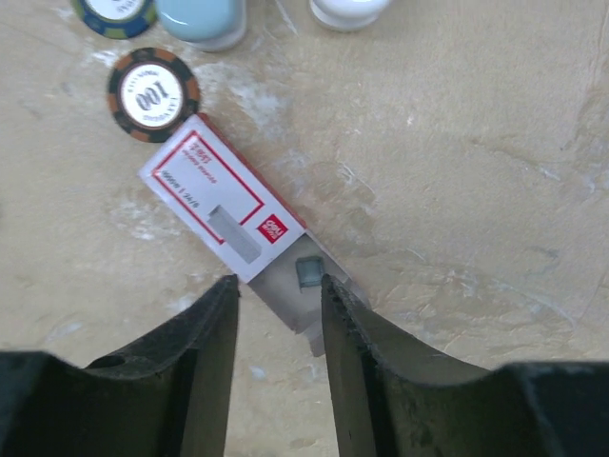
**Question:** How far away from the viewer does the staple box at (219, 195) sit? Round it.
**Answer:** Approximately 17 cm

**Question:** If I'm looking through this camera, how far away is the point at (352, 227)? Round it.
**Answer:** Approximately 19 cm

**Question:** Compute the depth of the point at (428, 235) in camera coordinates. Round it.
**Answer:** Approximately 20 cm

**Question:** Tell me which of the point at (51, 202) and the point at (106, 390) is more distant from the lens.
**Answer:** The point at (51, 202)

